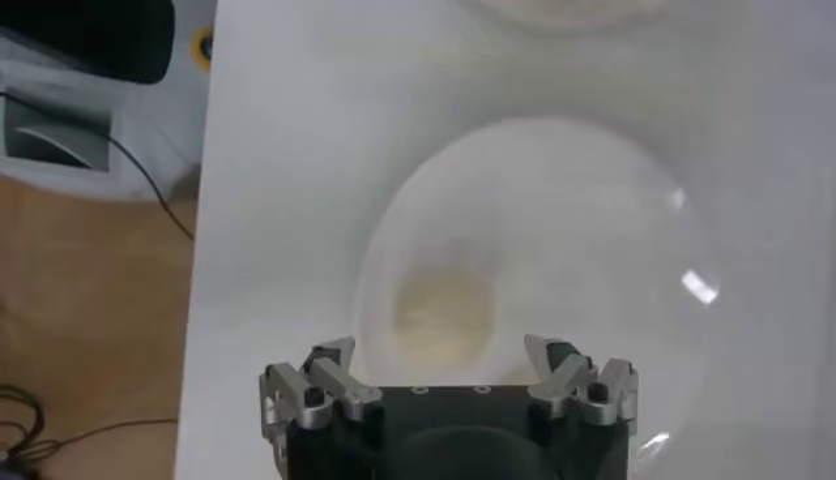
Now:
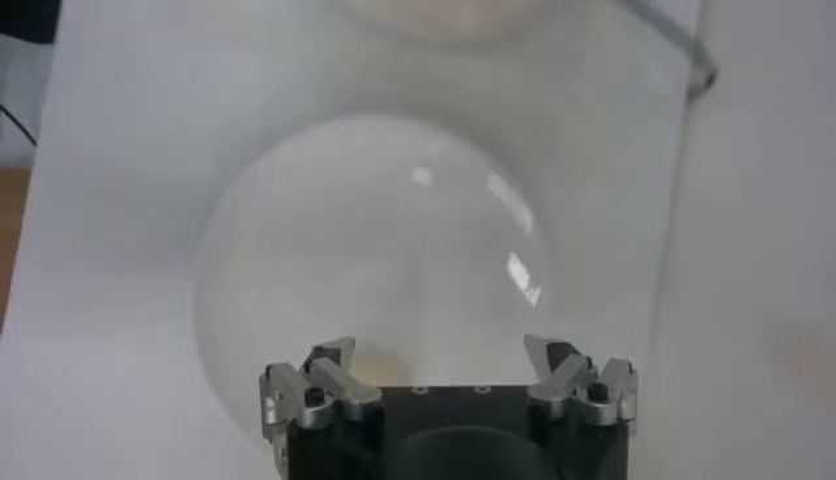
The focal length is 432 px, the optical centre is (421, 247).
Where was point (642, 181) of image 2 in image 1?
[809, 162]
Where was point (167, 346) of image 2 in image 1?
hidden
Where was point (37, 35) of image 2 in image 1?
[145, 77]
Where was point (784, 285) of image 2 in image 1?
out of view
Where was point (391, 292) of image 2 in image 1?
[546, 306]
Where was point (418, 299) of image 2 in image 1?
[574, 311]
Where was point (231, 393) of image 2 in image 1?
hidden
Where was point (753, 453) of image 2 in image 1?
out of view
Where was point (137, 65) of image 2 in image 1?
[284, 95]
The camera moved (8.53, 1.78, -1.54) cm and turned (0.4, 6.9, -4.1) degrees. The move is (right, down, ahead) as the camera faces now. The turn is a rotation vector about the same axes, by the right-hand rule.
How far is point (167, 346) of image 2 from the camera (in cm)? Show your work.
In image 1: hidden, so can't triangulate
Depth by eye ≈ 34.3 cm
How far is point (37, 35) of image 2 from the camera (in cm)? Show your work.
In image 1: (145, 77)
Lens distortion: small
Without the rotation = (145, 77) rotated by (-0.4, -6.9, 4.1) degrees = (81, 43)
Shift in x = 81 − 37 = 44 px
Pixels from centre = 81 − 421 = -340 px
Depth = (focal length × move right − pixels from centre × move ahead) / shift = (432 × 8.53 − (-340) × (-1.54)) / 44 = (3684.96 − 523.6) / 44 = 3161.36 / 44 = 71.8 cm
